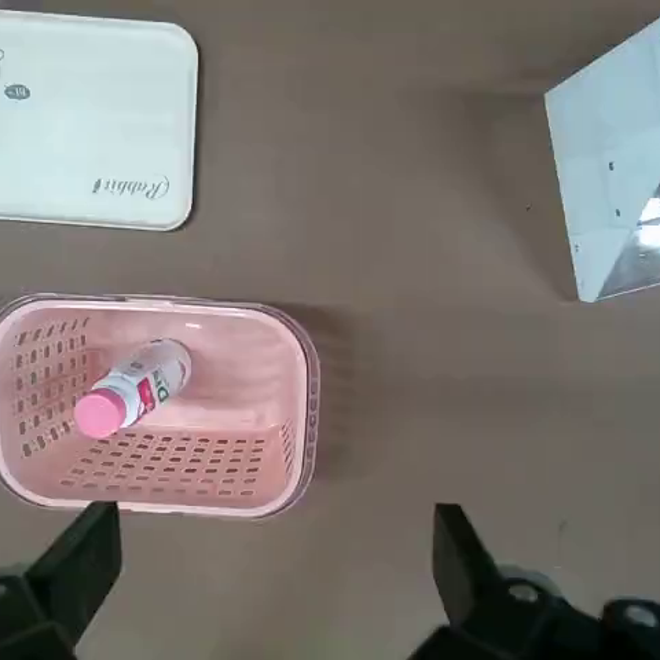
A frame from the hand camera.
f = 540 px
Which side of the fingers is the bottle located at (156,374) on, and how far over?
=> That's 5.7 in left.
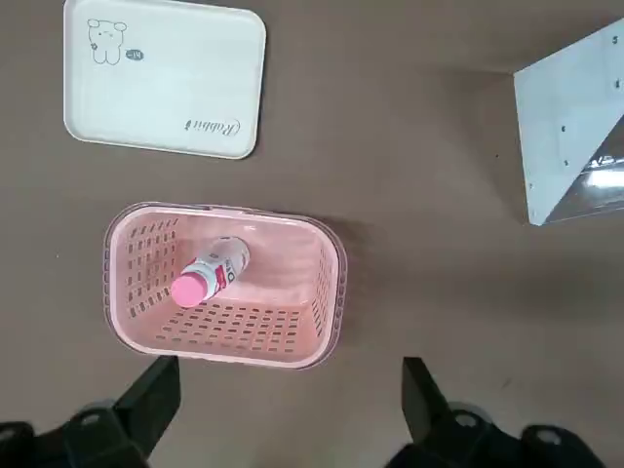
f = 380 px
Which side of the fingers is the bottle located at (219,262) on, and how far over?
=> That's 4.7 in left.
